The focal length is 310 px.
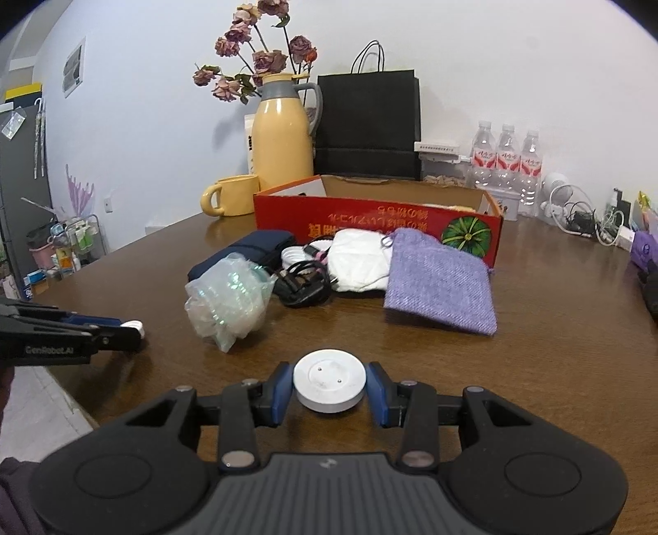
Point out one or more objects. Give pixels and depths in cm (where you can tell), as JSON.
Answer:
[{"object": "white cloth pouch", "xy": [362, 263], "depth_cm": 29.4}, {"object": "open red cardboard box", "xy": [378, 224], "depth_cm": 35.6}, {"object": "purple woven fabric pouch", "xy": [440, 282], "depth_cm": 25.0}, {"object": "crumpled clear plastic bag", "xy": [225, 300]}, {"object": "black coiled cable", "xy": [302, 284]}]

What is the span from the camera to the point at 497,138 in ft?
2.011

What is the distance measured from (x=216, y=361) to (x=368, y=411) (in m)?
0.116

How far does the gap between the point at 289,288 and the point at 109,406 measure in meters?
0.183

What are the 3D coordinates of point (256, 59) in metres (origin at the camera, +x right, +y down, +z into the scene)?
(-0.171, -0.556, 0.543)

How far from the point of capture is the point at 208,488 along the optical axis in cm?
4.6

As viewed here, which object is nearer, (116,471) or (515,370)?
(116,471)

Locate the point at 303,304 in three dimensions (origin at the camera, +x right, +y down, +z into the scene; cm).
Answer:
(-2.4, 0.7, 27.2)

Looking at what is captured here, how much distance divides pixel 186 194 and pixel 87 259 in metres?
1.128

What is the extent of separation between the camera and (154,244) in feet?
1.555

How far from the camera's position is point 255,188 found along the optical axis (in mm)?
610

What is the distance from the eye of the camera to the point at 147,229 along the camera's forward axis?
1267 millimetres

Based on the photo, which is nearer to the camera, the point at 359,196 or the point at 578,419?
the point at 578,419

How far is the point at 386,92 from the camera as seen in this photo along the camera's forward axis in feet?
1.910

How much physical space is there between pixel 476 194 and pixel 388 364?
425 millimetres

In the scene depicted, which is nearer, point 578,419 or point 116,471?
point 116,471

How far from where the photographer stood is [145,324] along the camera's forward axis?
0.833 ft

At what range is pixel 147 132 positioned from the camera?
1017 millimetres
